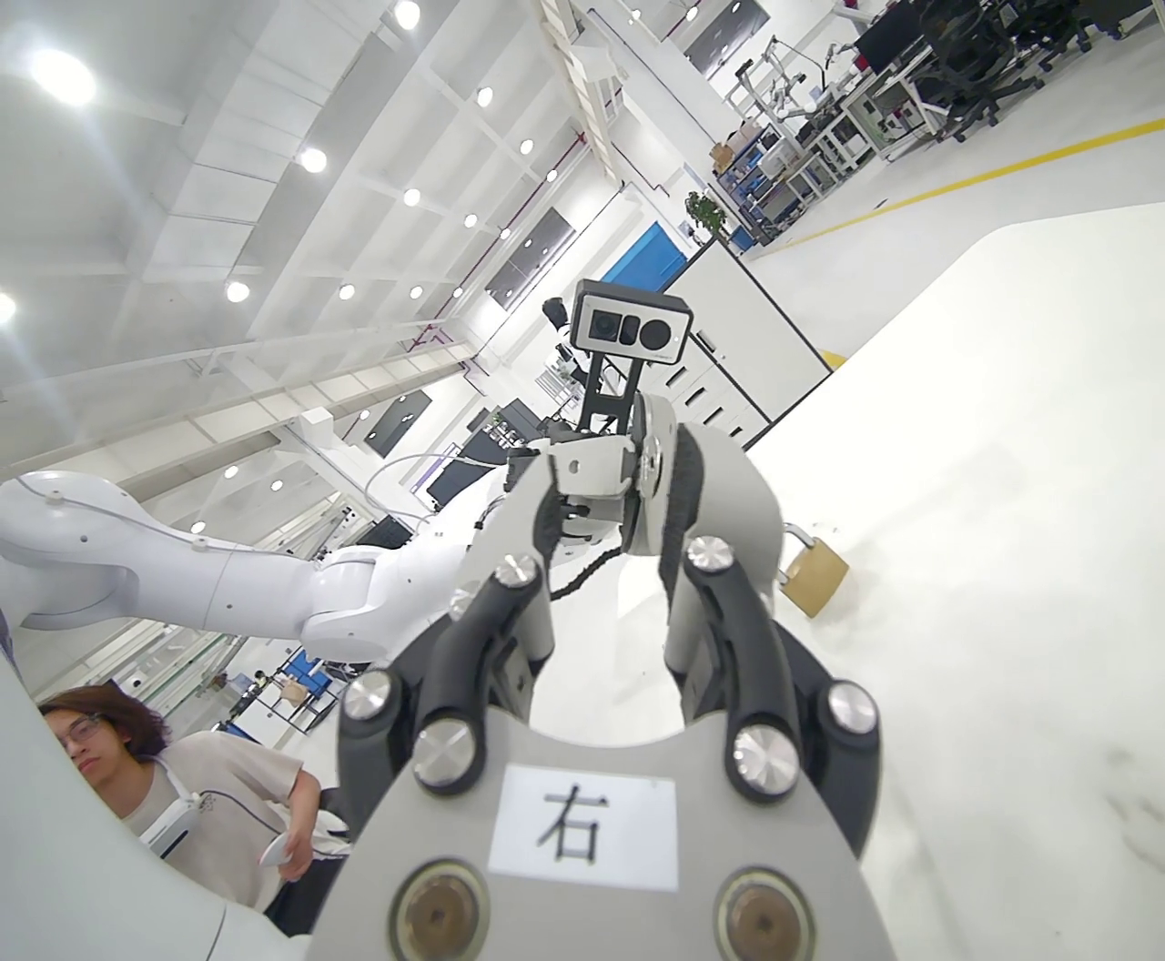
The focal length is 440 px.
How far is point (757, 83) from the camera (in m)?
4.656
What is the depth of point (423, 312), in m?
5.671
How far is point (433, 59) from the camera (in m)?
3.123
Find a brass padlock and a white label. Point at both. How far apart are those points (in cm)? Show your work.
Brass padlock: pixel (815, 575), depth ~ 28.7 cm
White label: pixel (564, 825), depth ~ 5.2 cm
Offset across the image ~ 15.6 cm
Depth offset = 28.7 - 5.2 = 23.5 cm
Straight-line distance = sqrt(offset across the image**2 + depth offset**2) = sqrt(15.6**2 + 23.5**2) = 28.2 cm
